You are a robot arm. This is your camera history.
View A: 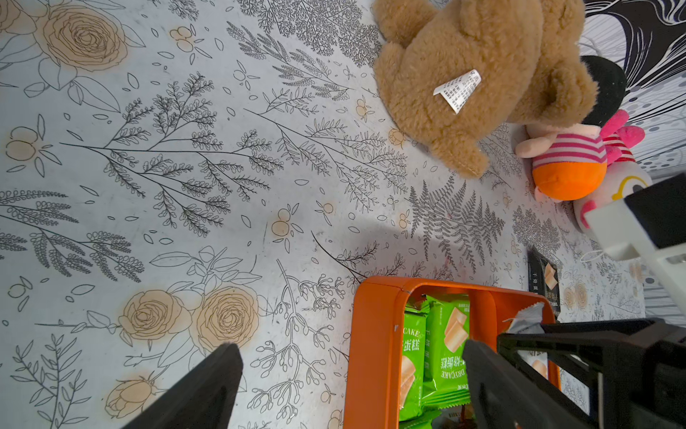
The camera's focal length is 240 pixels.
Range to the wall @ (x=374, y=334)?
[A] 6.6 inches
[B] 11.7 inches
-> [A] 6.6 inches
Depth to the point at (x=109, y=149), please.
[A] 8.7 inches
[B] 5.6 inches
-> [B] 5.6 inches
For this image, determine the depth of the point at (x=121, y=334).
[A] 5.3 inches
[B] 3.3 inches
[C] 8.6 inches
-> [A] 5.3 inches
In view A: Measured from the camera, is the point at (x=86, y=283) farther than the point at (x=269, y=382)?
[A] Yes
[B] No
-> [B] No
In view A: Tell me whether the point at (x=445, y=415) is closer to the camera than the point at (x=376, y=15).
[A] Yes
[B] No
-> [A] Yes
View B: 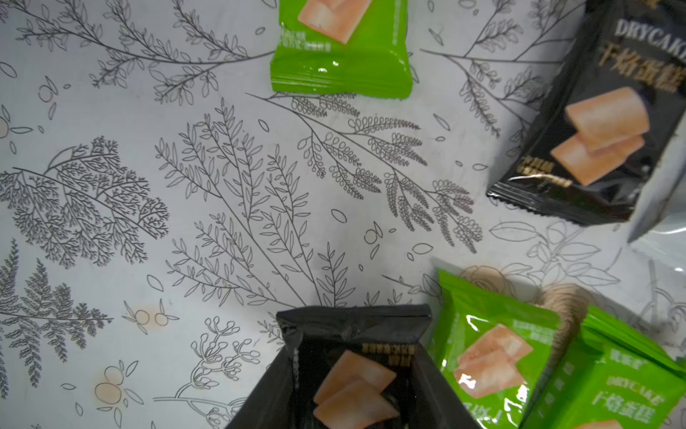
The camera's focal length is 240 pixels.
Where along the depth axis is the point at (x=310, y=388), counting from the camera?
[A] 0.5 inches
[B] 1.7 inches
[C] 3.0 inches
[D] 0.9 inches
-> [C] 3.0 inches
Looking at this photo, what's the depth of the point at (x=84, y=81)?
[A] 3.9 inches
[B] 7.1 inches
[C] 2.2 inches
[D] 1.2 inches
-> [A] 3.9 inches
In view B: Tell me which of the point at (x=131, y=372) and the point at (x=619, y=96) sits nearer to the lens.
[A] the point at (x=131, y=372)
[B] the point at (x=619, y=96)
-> [B] the point at (x=619, y=96)
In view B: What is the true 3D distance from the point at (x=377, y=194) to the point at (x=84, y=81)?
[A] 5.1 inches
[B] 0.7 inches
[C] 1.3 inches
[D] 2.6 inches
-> [A] 5.1 inches
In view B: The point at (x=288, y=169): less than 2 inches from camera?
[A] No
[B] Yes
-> [A] No
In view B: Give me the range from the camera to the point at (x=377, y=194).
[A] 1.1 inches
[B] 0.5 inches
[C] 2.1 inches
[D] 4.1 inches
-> [D] 4.1 inches
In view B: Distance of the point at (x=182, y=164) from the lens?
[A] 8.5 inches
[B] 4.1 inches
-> [B] 4.1 inches
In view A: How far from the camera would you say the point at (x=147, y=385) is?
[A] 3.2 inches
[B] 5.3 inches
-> [B] 5.3 inches
